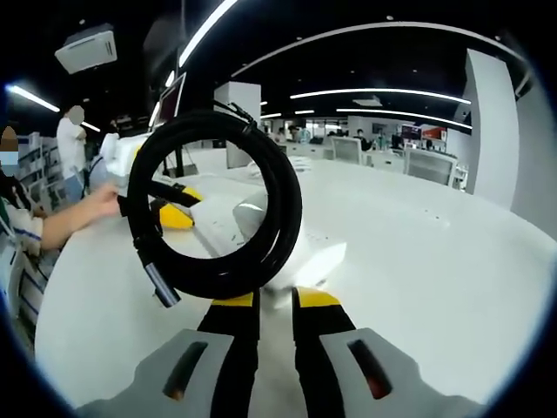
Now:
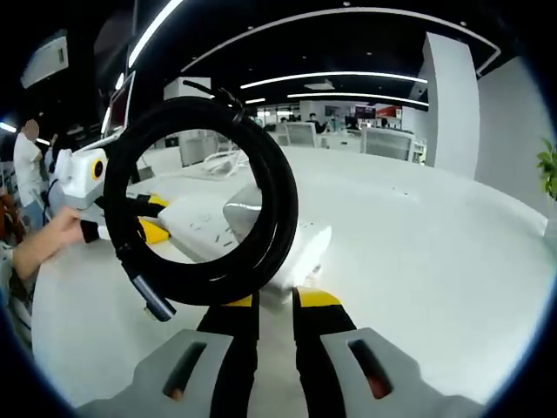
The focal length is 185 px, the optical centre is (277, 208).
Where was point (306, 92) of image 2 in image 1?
[354, 107]
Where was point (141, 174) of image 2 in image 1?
[185, 170]
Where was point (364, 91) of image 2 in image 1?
[410, 109]
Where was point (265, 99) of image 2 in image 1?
[313, 111]
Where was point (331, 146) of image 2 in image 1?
[375, 165]
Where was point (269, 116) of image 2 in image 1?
[317, 128]
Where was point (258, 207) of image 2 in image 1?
moved
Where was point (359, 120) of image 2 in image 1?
[405, 140]
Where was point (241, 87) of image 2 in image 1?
[290, 97]
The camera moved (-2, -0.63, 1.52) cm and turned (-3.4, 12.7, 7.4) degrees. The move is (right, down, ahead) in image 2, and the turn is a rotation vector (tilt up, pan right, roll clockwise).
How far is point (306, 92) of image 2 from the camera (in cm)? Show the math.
In image 1: (354, 107)
Lens distortion: too large to triangulate
Depth ≈ 449.8 cm
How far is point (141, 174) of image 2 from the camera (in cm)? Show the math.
In image 1: (185, 170)
Lens distortion: too large to triangulate
Depth ≈ 153.1 cm
